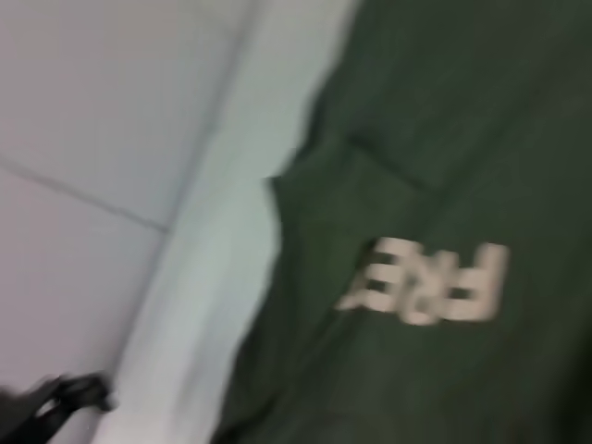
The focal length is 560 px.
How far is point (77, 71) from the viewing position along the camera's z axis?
0.929 meters

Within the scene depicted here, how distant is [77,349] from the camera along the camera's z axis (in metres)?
0.896

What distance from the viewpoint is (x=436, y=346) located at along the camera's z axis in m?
0.342

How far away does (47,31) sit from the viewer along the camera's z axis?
0.911 meters

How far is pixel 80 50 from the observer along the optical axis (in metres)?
0.935

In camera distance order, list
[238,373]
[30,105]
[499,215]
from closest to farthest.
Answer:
1. [499,215]
2. [238,373]
3. [30,105]

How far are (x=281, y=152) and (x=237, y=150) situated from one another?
182 mm

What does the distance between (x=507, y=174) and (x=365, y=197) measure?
0.460ft

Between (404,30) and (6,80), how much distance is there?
0.645 m

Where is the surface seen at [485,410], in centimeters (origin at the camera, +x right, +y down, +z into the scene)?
(9.5, 9.7, 29.5)

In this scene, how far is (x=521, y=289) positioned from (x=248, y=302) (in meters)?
0.350

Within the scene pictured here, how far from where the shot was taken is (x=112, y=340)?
3.027 ft

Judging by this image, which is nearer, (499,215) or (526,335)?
(526,335)

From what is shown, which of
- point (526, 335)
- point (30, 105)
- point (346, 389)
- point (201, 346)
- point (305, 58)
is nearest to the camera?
point (526, 335)

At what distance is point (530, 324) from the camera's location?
0.292 metres

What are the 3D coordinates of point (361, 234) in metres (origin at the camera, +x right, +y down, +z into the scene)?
(0.048, 0.008, 0.452)

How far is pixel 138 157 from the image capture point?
96.8cm

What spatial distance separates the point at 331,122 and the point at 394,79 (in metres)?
0.093

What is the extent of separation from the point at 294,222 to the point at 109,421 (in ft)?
1.647

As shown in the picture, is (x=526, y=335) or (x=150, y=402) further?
(x=150, y=402)

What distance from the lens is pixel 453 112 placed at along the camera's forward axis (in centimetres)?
42.6

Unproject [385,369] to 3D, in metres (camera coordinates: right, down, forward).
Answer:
(0.055, 0.096, 0.372)

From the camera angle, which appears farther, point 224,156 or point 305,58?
point 224,156
